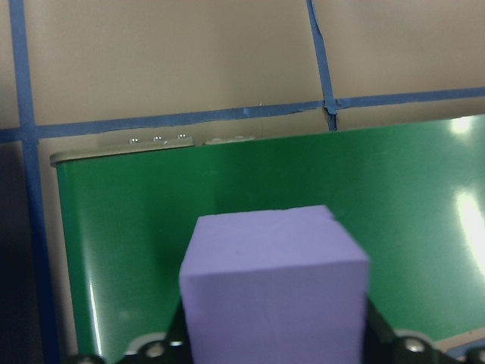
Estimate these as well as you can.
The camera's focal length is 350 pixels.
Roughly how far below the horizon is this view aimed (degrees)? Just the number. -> 76
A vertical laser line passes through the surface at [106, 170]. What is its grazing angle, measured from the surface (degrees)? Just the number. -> 90
